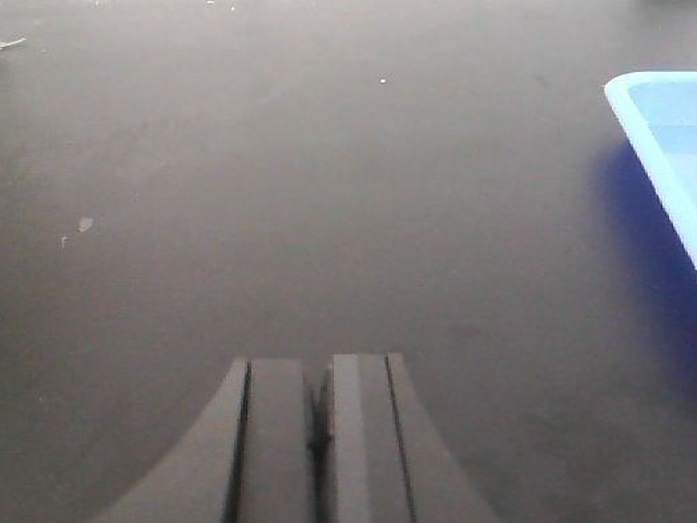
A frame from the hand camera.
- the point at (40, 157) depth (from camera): 17.8 inches
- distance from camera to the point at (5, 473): 10.1 inches
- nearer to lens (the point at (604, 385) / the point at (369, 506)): The point at (369, 506)
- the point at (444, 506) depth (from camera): 3.1 inches
